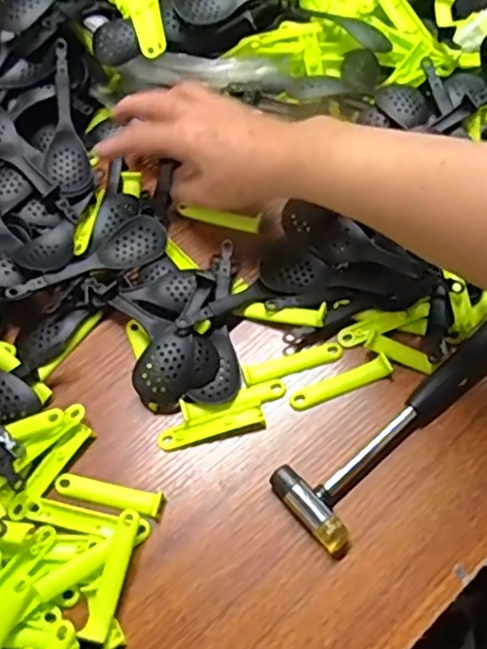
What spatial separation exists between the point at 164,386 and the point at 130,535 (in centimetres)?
10.2

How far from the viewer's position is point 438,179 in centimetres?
34.0

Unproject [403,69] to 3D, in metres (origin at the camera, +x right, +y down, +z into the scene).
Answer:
(0.139, -0.222, 0.534)

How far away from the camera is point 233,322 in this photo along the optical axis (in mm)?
482

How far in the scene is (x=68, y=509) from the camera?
1.359ft

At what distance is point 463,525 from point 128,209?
1.153ft

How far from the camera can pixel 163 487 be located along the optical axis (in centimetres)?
41.7

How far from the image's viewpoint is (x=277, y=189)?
1.397 feet

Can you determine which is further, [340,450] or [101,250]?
[101,250]

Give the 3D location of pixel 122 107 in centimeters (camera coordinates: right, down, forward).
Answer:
(-9.9, -17.7, 50.3)

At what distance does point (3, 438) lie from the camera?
0.42 meters

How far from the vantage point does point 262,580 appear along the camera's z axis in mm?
391

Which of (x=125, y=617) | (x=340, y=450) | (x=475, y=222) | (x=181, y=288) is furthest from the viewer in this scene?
(x=181, y=288)

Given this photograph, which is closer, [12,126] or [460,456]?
[460,456]

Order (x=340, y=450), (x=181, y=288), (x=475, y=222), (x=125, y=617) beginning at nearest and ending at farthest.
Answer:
(x=475, y=222), (x=125, y=617), (x=340, y=450), (x=181, y=288)

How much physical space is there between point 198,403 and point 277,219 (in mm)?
172

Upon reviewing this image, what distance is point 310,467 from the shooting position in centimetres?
42.3

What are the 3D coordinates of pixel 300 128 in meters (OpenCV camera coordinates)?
(0.039, -0.133, 0.417)

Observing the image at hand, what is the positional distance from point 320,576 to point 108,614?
0.13 metres

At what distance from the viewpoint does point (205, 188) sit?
45.7 cm

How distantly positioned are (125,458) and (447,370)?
9.31 inches

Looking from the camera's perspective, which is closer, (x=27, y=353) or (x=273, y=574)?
(x=273, y=574)

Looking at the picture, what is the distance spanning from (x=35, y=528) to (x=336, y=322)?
25.6 cm
